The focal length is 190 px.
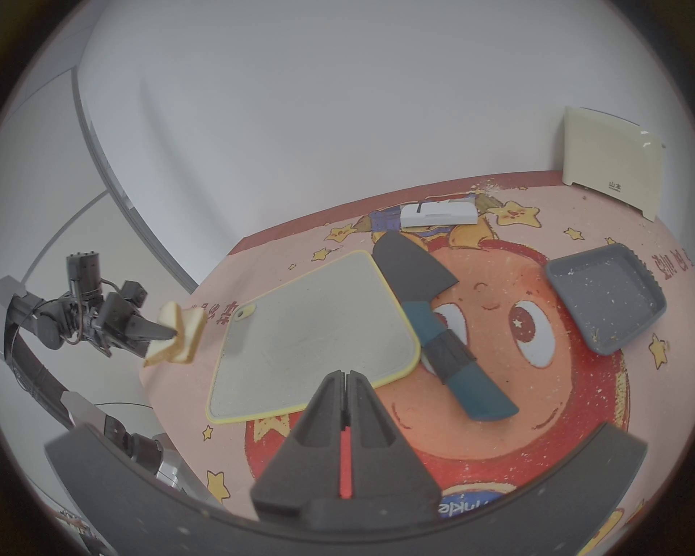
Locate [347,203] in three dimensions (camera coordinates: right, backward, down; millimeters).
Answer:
(-1, -506, -211)

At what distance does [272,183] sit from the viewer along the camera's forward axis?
0.568 meters

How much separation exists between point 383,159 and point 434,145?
0.121 m

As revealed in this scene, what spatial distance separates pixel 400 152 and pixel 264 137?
16.36 inches

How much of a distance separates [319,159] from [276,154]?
0.526ft

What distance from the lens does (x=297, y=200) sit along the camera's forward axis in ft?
1.873

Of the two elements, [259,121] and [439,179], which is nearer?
[439,179]

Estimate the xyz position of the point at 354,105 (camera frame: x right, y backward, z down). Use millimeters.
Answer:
(17, -340, -405)

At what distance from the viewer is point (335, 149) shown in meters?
0.425

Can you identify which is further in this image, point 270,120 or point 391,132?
point 270,120

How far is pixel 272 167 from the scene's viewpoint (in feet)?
1.733

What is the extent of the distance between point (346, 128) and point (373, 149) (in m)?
0.086

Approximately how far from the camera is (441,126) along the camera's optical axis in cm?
29.9

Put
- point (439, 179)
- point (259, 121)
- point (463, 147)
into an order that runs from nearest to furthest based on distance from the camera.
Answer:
point (463, 147) < point (439, 179) < point (259, 121)

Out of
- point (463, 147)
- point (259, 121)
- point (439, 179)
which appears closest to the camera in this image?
point (463, 147)

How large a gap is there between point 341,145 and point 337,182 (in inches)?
3.98

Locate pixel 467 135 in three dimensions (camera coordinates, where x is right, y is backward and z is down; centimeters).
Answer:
(24.9, -28.7, -29.9)

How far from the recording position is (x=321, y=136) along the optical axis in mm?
417

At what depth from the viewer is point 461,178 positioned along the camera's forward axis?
344 mm

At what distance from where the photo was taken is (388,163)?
1.307 feet

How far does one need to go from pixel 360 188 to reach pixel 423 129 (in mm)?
213

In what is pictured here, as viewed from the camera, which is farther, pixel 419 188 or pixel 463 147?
pixel 419 188

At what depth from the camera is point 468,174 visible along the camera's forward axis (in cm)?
33.2
